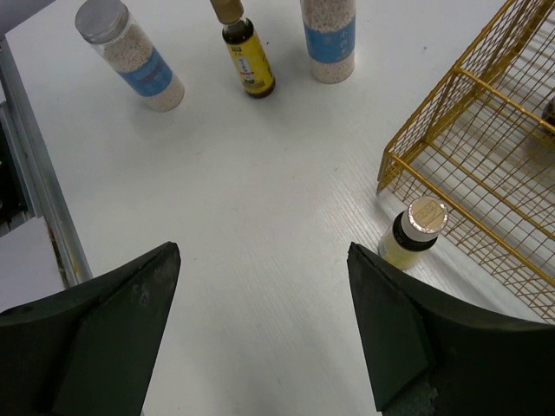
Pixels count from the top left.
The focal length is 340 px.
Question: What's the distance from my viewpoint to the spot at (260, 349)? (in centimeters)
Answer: Roughly 37.8 cm from the viewpoint.

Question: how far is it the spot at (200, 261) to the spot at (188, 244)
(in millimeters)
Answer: Around 28 mm, point to point.

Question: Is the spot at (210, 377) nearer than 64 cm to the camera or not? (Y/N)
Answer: Y

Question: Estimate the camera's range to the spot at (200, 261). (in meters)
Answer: Close to 0.422 m.

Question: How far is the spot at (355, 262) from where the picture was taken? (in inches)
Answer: That's 5.5 in.

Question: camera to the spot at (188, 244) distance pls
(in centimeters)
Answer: Looks like 43.1 cm.

